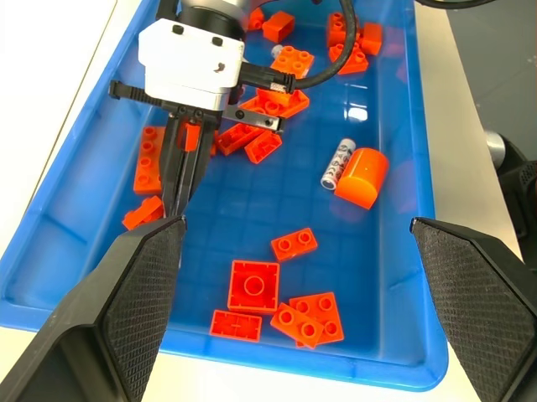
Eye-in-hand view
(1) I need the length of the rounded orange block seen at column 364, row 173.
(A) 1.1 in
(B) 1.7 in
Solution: B
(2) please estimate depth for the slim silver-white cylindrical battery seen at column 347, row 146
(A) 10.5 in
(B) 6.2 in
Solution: A
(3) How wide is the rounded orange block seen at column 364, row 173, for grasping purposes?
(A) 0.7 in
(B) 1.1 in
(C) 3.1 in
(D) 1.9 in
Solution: B
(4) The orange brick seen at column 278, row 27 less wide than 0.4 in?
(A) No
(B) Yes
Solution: A
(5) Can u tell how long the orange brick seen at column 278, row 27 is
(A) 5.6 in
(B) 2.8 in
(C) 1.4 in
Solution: C
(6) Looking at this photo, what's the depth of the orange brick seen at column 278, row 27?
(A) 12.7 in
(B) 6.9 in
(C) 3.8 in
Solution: A
